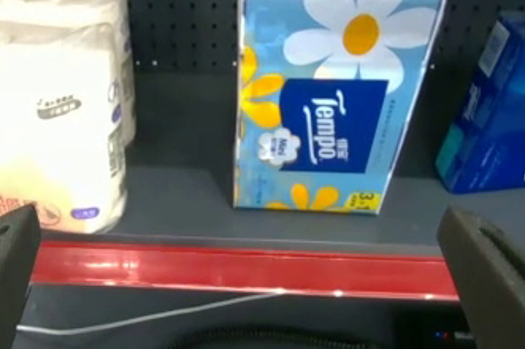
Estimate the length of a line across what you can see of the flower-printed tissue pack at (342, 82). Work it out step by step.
True size ≈ 13.1 cm
Edges: (240, 80), (420, 85)
Size in pixels = sqrt((420 - 240)^2 + (85 - 80)^2) = 180 px
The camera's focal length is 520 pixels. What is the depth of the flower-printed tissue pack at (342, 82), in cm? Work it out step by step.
Distance from the camera = focal length * true size / size in pixels = 520 * 13.1 / 180 = 37.8 cm
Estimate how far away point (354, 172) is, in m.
0.439
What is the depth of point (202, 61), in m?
0.629
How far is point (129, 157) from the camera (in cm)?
53.6
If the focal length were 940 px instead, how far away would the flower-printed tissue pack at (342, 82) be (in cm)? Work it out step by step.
Distance from the camera = focal length * true size / size in pixels = 940 * 13.1 / 180 = 68.4 cm
